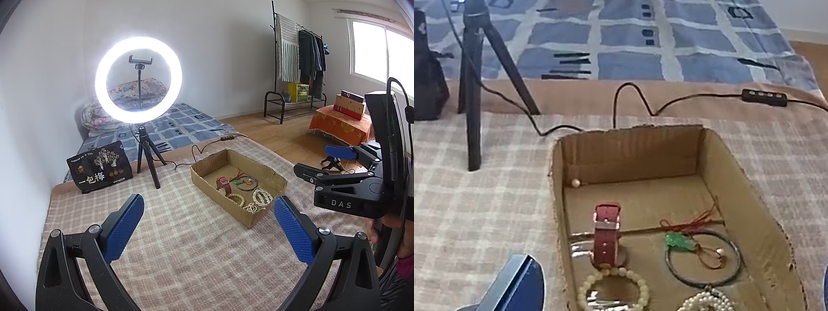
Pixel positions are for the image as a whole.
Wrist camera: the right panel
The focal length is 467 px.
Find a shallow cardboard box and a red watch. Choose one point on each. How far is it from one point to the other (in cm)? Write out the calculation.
Shallow cardboard box: pixel (773, 240), depth ~ 37.8 cm
Red watch: pixel (607, 237), depth ~ 36.3 cm
Offset across the image ~ 13.6 cm
Depth offset = 37.8 - 36.3 = 1.5 cm
Straight-line distance = sqrt(offset across the image**2 + depth offset**2) = sqrt(13.6**2 + 1.5**2) = 13.7 cm
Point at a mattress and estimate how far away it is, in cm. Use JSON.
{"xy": [618, 20], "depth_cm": 97.0}
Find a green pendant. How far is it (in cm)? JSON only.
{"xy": [678, 243], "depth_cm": 42.4}
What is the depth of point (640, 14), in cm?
102.1
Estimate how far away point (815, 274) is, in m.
0.408
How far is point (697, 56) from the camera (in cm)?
83.7
